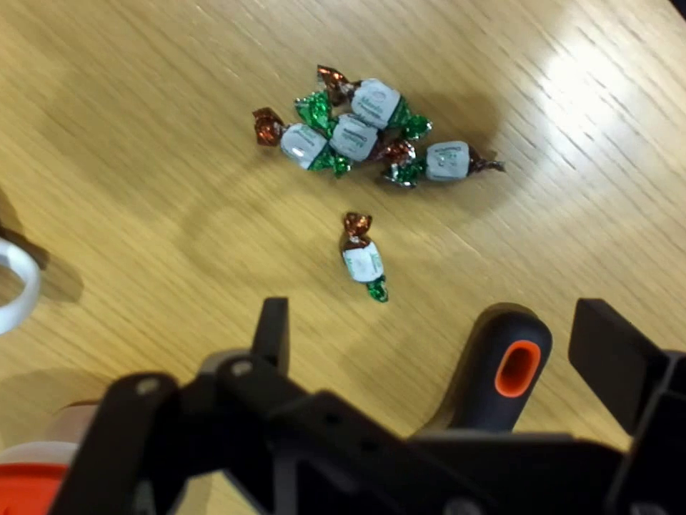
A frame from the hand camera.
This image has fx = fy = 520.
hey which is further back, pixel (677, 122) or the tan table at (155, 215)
the tan table at (155, 215)
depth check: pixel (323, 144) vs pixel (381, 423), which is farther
pixel (381, 423)
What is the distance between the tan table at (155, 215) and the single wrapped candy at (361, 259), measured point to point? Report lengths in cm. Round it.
12 centimeters
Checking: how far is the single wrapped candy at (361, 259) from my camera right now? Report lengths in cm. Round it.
30 centimeters
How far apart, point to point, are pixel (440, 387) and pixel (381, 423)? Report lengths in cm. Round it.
5 centimeters
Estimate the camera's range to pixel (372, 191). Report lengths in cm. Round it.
29 centimeters
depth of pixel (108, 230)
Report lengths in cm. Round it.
31 centimeters
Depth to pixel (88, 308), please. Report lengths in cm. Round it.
34 centimeters
